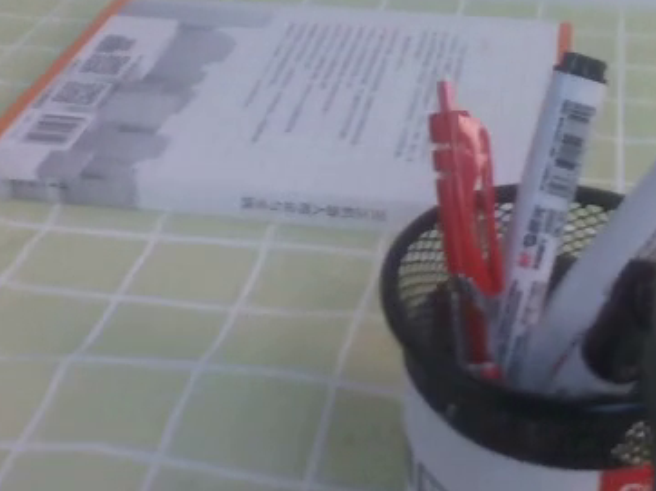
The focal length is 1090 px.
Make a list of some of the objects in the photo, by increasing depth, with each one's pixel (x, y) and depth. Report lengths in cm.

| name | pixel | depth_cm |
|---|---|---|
| white marker | [577, 89] | 29.1 |
| red pen | [463, 153] | 29.1 |

